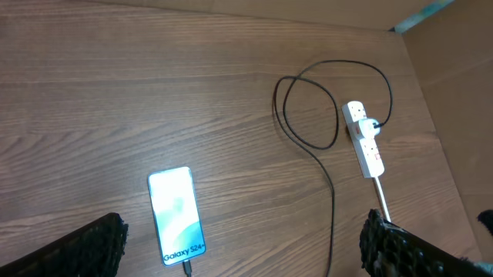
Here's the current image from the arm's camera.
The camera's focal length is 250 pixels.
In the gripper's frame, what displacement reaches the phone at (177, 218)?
Left by 12.3 cm, down by 24.8 cm, forward by 26.2 cm
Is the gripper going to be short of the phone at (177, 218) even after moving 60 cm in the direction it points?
No
